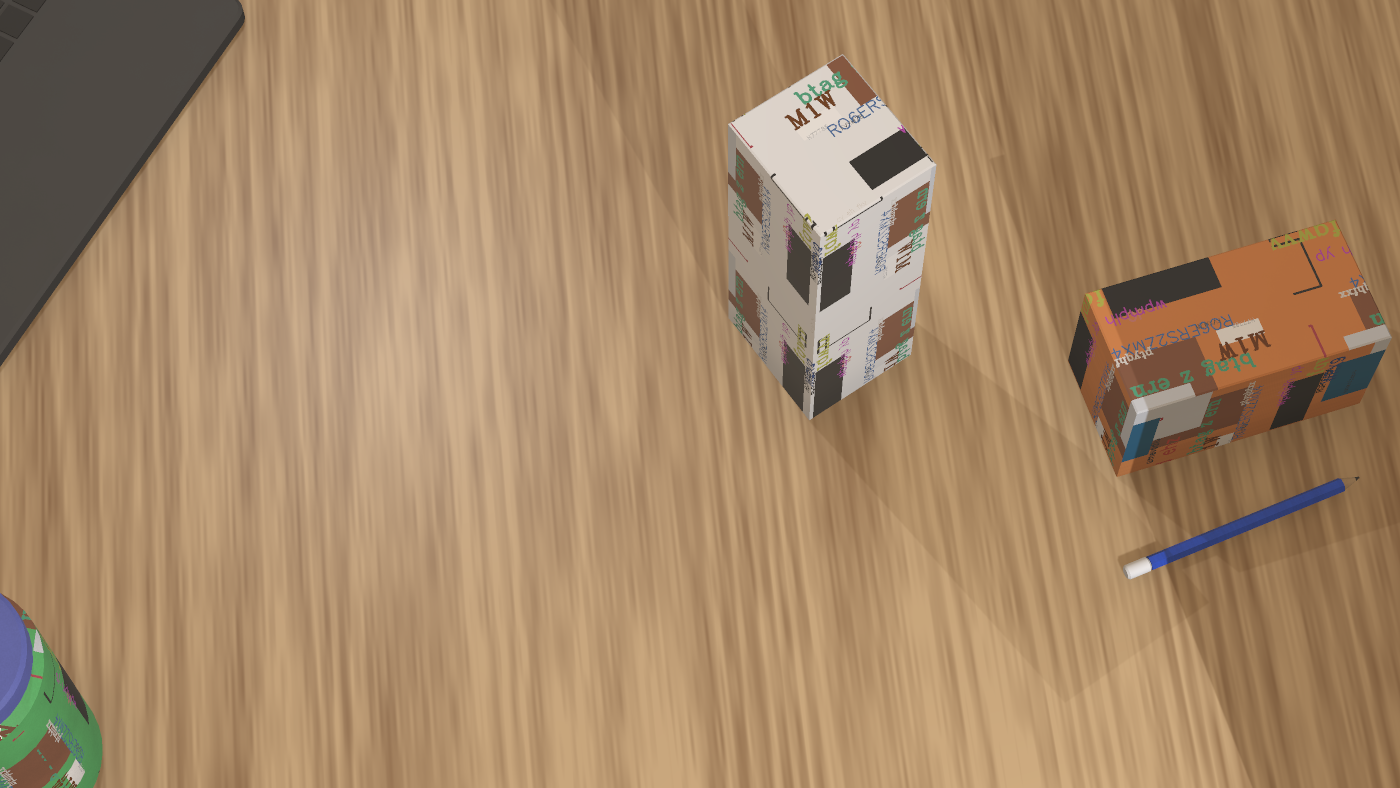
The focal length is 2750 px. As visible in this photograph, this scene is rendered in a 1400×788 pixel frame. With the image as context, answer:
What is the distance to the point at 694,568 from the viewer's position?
136.5 centimetres

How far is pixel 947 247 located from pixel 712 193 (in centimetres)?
12.7

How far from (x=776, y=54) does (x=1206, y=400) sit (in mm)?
321

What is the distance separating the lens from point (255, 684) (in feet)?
4.401

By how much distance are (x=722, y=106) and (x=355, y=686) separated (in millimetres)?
373

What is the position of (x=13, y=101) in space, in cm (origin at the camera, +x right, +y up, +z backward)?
(-36.6, 15.6, -146.9)

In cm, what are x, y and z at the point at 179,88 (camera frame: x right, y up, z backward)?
(-27.8, 16.3, -147.1)

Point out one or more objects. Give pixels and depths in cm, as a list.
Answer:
- box (1227, 347): 132.7 cm

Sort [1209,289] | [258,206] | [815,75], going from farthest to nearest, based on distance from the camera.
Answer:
[258,206] > [1209,289] > [815,75]

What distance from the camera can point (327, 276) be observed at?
143.6 centimetres

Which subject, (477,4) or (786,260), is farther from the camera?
(477,4)

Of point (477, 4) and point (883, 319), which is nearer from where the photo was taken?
point (883, 319)

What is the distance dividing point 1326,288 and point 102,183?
63.1 cm

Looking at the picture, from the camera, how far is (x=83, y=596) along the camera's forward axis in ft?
4.468

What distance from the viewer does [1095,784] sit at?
4.317 ft

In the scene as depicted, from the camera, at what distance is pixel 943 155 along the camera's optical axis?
1.463m

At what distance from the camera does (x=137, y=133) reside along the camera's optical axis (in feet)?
4.790

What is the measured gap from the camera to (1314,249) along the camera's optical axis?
4.427 ft
